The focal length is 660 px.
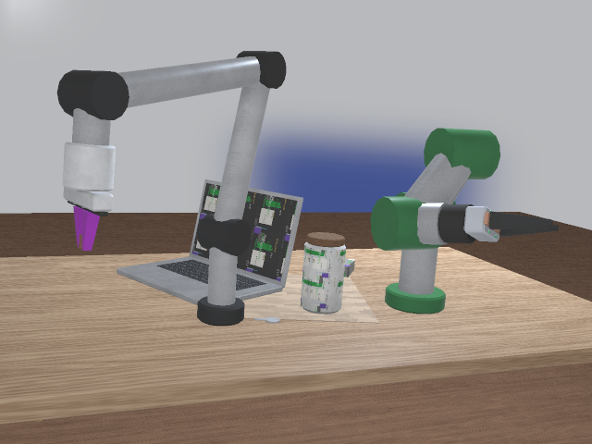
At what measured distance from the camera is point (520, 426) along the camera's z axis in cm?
227.8

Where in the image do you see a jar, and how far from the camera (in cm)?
(323, 273), 131.4 cm

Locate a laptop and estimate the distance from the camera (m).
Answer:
[252, 265], 1.539 m

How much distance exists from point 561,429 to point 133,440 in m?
1.425

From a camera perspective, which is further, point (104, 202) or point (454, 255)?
point (454, 255)

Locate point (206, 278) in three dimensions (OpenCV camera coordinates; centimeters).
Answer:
(-20.2, 12.9, 148.8)

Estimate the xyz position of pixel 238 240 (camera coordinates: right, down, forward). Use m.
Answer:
(-0.106, 0.033, 1.212)

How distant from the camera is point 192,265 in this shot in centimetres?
160.2

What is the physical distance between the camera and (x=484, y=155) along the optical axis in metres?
1.251

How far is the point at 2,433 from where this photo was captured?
1982 mm

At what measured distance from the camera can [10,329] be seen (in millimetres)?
1134

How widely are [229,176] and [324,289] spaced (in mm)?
302

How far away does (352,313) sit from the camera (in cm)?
135.6

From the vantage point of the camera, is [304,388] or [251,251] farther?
[251,251]

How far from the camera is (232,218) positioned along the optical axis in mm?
1213

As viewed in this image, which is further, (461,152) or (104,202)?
(461,152)

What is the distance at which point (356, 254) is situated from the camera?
1894mm

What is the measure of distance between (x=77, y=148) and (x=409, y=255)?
2.455 ft

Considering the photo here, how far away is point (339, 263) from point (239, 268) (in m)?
0.333
